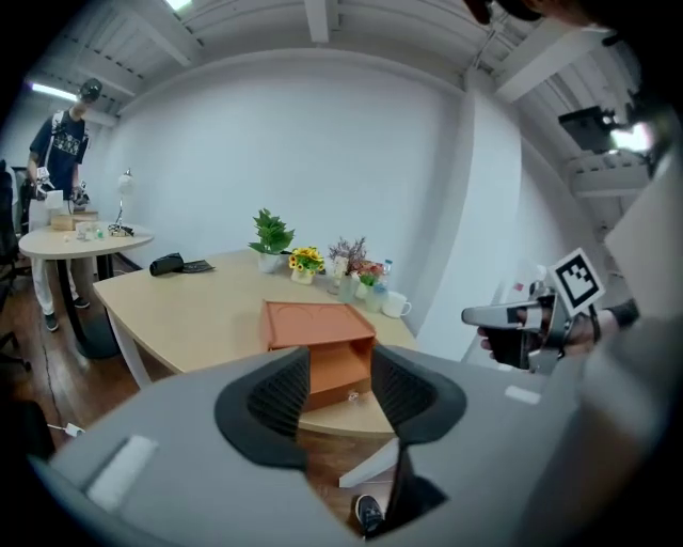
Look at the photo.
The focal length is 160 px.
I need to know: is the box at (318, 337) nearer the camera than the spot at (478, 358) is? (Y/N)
Y.
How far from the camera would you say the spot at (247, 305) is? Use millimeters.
Roughly 448 millimeters.
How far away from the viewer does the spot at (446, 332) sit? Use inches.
Its depth is about 38 inches.
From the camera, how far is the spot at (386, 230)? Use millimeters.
It's 1110 millimeters away.
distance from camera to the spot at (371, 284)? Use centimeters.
75 centimeters.
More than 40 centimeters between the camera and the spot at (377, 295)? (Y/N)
Y.
